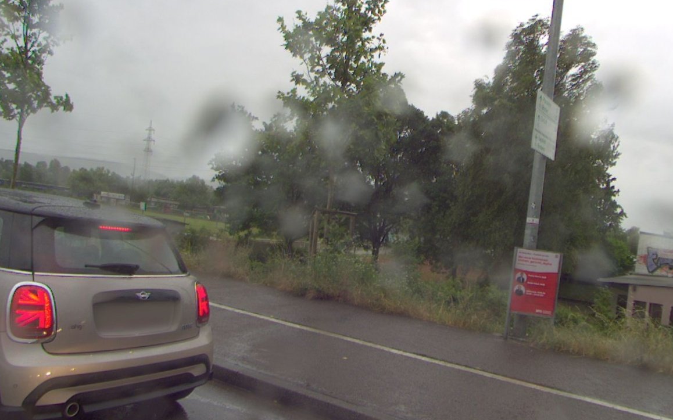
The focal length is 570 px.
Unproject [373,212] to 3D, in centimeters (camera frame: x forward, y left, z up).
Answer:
(4214, -279, -20)

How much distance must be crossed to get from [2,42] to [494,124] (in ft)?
77.0

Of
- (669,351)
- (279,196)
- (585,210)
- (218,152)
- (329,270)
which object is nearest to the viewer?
(669,351)

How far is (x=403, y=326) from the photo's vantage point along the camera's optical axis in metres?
7.96

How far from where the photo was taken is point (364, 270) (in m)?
9.81

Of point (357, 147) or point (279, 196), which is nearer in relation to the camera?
point (357, 147)

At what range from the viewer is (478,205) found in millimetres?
35513

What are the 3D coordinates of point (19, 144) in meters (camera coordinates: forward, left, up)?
(17.67, 9.47, 1.86)

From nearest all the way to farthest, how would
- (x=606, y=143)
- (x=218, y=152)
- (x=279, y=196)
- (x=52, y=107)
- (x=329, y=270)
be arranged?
(x=329, y=270)
(x=52, y=107)
(x=606, y=143)
(x=279, y=196)
(x=218, y=152)

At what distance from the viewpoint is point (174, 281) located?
3991 millimetres

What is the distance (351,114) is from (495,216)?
2554cm

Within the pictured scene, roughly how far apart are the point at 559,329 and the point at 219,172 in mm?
38228

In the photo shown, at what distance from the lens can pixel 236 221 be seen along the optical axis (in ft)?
157

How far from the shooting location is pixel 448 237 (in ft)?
117

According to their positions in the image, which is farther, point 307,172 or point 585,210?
point 307,172

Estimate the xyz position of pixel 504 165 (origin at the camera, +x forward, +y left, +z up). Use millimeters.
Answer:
(31937, -9484, 2430)

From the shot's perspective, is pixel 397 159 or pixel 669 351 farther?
pixel 397 159

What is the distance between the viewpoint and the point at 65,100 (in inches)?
685

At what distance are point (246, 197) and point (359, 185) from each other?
28.0 ft

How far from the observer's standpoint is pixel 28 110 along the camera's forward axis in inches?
713

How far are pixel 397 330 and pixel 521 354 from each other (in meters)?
1.62

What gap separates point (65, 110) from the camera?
56.4ft

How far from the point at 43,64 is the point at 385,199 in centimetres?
2529
